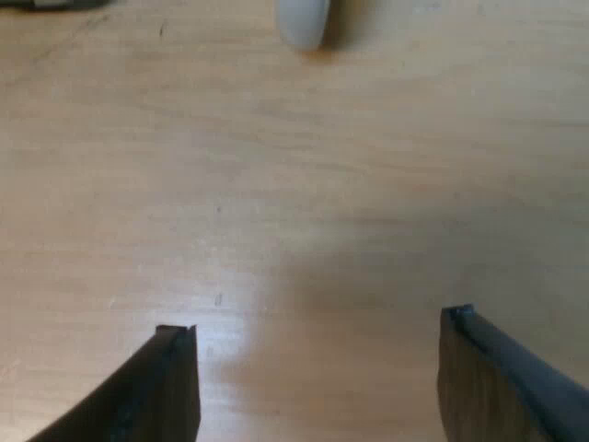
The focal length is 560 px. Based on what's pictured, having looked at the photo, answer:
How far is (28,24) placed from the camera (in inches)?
9.63

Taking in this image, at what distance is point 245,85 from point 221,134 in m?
0.024

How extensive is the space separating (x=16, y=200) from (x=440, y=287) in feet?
0.578

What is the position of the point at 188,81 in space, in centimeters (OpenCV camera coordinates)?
(-4.9, -6.4, 24.0)

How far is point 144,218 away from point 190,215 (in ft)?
0.063

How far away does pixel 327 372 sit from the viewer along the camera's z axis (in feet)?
0.725

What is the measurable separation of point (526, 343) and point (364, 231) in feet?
0.250

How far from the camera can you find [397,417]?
0.717ft

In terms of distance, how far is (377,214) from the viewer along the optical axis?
0.230 m

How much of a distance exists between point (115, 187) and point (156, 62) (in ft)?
0.186

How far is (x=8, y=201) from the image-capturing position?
9.16 inches

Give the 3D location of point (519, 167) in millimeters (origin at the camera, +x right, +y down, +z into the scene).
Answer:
(89, -26, 232)

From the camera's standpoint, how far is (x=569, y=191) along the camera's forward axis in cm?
23.0

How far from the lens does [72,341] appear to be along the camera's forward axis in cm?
22.4

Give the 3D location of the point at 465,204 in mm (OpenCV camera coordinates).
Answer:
(66, -11, 230)

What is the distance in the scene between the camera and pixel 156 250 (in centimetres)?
22.9

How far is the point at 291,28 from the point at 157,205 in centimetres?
8.8

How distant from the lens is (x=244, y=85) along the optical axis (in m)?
0.239
